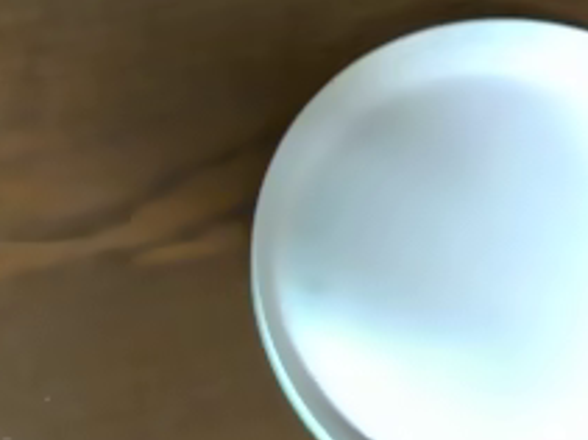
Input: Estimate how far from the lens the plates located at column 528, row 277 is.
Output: 357mm from the camera.
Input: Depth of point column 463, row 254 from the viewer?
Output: Approximately 357mm.
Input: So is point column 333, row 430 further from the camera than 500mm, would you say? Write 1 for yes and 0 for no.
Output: 0
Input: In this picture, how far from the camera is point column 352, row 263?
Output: About 350mm from the camera.
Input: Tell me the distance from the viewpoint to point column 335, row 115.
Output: Depth: 356mm.
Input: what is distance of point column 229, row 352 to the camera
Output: Close to 339mm.
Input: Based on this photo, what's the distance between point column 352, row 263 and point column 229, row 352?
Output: Estimated: 57mm.
